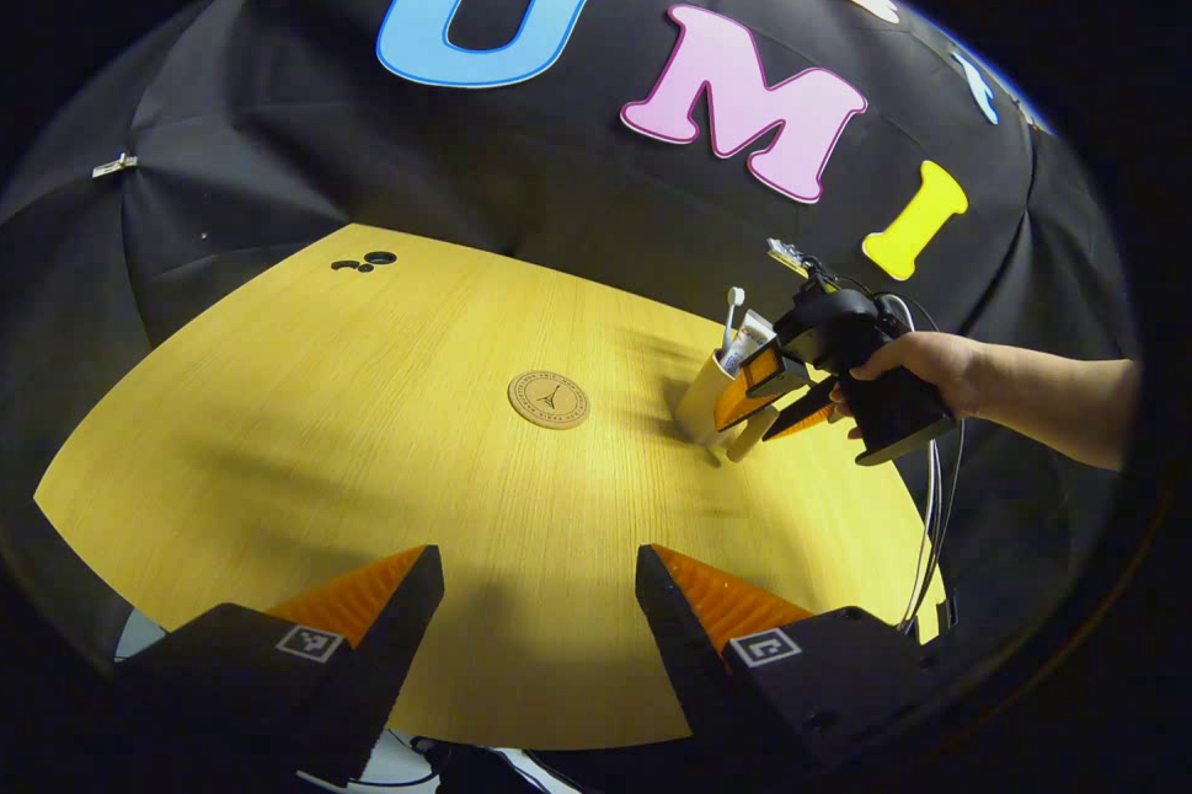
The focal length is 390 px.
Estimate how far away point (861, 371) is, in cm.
22.0
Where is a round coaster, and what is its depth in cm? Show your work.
Position in the image: (549, 397)
Opposite edges: (512, 381), (584, 417)
Size in the image = √((584 − 512)² + (417 − 381)²) = 80 px
Actual size ≈ 8.6 cm
Distance = focal length × actual size / size in the image = 390 × 8.6 / 80 = 41.9 cm
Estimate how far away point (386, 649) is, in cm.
7.6
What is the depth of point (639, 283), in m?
0.669
